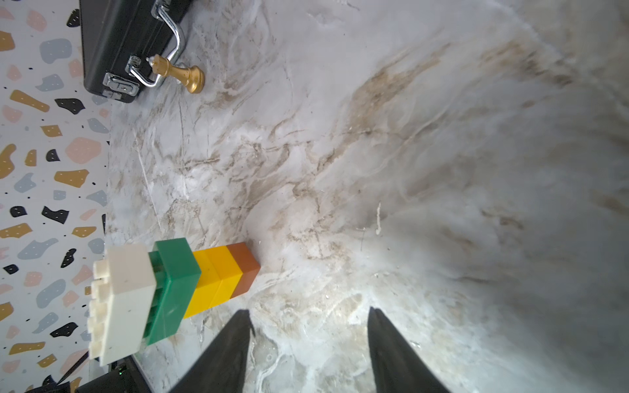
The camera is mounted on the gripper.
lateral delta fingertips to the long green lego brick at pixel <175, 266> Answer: left by 8.5 cm
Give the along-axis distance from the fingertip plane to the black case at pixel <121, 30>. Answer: 27.0 cm
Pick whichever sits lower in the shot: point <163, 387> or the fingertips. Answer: point <163, 387>
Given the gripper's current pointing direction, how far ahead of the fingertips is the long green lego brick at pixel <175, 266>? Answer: 4.2 cm
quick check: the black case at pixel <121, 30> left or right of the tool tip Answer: left
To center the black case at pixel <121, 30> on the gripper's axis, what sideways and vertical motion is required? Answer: left by 24.1 cm, then up by 13.8 cm
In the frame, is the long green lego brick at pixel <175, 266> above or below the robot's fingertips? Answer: above
